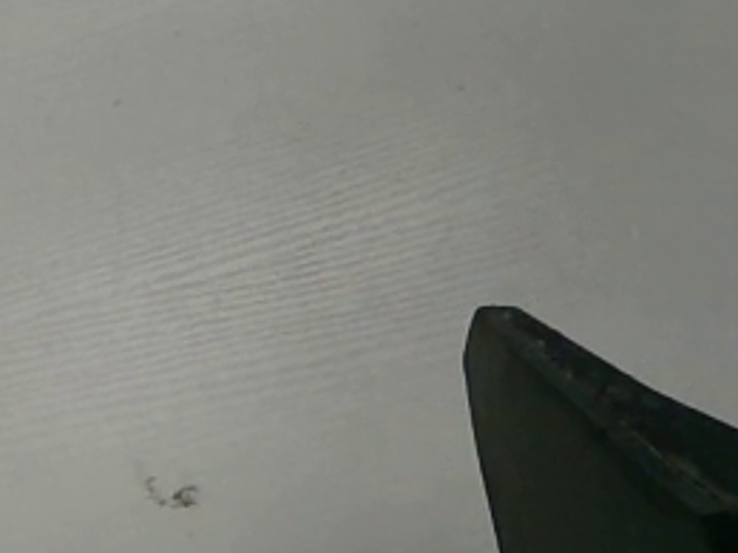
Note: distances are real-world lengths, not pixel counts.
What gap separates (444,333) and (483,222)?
0.120 feet

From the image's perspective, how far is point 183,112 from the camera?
35.8 cm

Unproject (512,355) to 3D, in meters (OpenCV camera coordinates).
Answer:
(0.016, 0.009, 0.135)

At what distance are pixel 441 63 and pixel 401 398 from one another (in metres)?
0.11

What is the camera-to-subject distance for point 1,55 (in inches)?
14.22

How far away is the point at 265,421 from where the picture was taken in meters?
0.35

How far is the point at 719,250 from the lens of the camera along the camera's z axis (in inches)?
13.83

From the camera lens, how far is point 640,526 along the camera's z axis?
0.10 metres

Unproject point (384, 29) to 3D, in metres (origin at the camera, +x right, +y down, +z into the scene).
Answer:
(0.005, -0.081, 0.361)

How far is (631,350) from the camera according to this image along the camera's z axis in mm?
348

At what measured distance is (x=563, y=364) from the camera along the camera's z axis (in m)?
0.12

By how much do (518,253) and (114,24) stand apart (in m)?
0.15

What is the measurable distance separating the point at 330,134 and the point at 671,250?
110 millimetres

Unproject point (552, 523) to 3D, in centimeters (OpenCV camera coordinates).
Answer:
(1.9, 2.5, 12.0)

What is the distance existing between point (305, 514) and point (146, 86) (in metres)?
0.15

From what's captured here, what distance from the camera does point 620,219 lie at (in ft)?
1.16

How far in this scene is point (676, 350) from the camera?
348 millimetres

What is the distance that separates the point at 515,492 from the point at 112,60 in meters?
0.27
